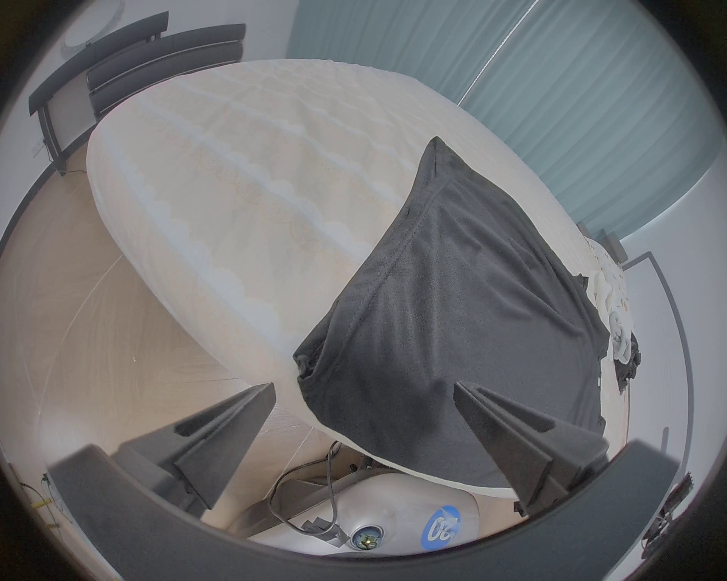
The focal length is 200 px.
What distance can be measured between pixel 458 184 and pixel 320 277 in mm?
232

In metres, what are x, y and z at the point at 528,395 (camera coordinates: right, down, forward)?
(0.159, 0.101, 0.139)

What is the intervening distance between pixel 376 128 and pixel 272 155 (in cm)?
17.5

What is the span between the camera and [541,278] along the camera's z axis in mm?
226

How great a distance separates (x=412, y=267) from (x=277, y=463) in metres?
0.60

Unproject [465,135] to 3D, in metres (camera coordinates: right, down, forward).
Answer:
(0.285, -0.433, 0.420)

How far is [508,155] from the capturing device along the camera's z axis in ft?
2.04

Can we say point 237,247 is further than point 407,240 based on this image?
No

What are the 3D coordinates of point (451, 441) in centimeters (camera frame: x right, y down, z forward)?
(6.0, 10.3, 10.7)

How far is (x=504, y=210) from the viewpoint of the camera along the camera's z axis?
25.2 centimetres

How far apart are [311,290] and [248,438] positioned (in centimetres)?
8.4

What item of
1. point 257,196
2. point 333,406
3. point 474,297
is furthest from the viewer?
point 474,297

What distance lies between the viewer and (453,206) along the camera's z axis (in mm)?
196

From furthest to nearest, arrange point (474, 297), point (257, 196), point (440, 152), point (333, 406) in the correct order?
point (440, 152) → point (474, 297) → point (257, 196) → point (333, 406)

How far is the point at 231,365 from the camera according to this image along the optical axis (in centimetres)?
10.7

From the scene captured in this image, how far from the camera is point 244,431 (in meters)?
0.06

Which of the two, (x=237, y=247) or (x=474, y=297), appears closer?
(x=237, y=247)

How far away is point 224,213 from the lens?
0.11m

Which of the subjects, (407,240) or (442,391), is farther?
(407,240)

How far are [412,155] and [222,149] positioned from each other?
227 mm

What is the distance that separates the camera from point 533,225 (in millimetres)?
279

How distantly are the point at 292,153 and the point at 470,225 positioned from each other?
0.20m

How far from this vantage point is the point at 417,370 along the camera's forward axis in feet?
0.37
